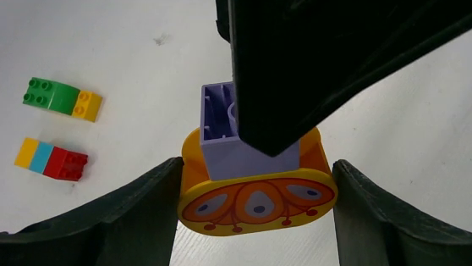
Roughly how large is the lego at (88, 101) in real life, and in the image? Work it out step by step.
Actual size ≈ 3.0 cm
Opposite edges: (83, 118), (92, 92)
Size in pixels = √((92 − 83)² + (118 − 92)²) = 28 px
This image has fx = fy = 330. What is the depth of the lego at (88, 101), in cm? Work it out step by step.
Depth = focal length × actual size / size in pixels = 330 × 3.0 / 28 = 35.4 cm
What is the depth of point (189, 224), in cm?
12.8
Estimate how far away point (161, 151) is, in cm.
35.9
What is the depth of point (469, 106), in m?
0.32
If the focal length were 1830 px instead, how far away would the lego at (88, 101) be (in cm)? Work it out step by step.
Depth = focal length × actual size / size in pixels = 1830 × 3.0 / 28 = 196.1 cm
